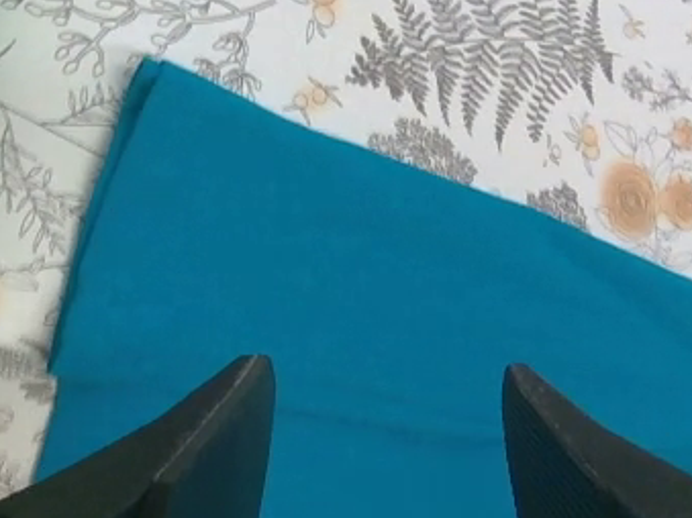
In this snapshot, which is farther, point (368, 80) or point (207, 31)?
point (368, 80)

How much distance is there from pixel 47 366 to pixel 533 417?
0.203 m

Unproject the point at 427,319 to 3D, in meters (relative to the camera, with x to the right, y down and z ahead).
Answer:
(0.035, 0.026, 0.343)

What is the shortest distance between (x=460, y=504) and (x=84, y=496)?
29.0cm

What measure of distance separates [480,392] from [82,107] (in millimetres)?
202

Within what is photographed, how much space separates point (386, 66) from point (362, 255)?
0.083 metres

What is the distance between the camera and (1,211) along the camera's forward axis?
271 mm

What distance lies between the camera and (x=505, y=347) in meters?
0.362

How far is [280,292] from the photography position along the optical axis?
31.2 centimetres

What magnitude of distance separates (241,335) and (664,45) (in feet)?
0.936

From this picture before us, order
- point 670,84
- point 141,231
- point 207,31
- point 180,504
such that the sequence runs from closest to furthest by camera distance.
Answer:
point 180,504 → point 141,231 → point 207,31 → point 670,84

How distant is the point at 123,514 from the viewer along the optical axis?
7.7 centimetres

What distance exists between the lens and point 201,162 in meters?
0.296

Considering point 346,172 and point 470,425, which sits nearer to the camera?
point 346,172

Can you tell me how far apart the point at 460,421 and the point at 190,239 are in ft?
0.470

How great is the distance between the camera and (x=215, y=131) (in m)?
0.299

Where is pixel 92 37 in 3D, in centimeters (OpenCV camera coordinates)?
(-8.9, -7.8, 28.8)

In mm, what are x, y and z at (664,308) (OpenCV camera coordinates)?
(166, 26, 408)

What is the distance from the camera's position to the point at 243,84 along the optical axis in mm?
313

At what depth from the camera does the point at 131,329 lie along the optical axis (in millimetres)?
283

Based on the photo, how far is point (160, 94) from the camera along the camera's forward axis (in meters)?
0.288

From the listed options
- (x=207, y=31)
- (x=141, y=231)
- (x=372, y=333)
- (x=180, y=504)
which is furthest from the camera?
(x=372, y=333)

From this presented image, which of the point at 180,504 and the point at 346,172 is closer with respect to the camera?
the point at 180,504
